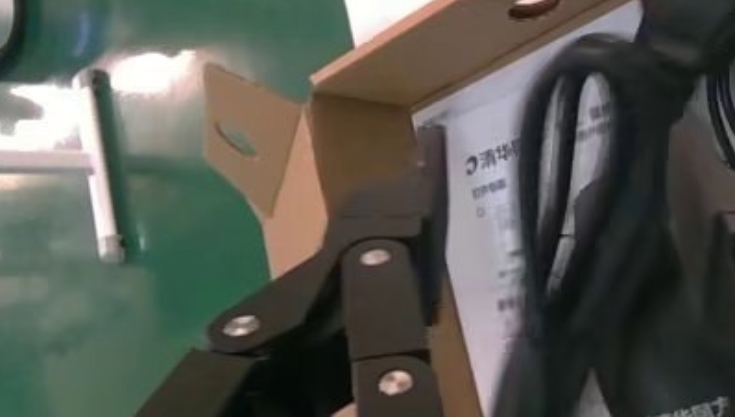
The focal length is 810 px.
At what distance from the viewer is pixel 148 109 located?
2.047 metres

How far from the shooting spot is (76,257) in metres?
2.260

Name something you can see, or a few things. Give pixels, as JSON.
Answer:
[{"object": "box wall", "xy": [462, 41]}, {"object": "thick black power cord", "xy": [612, 189]}, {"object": "black mouse", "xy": [693, 373]}]

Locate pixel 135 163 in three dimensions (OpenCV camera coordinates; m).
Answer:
(-0.554, -0.116, 2.084)

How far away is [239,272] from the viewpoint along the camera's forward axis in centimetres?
182.5

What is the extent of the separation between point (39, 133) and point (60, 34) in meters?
0.280

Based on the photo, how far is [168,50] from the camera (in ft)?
6.551

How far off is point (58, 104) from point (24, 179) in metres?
0.277

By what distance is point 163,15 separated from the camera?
2.014 m

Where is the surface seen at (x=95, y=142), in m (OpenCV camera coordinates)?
(-0.669, -0.170, 2.148)

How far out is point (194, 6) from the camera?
6.350 ft

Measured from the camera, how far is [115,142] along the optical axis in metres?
2.139

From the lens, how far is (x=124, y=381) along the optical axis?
2.103m
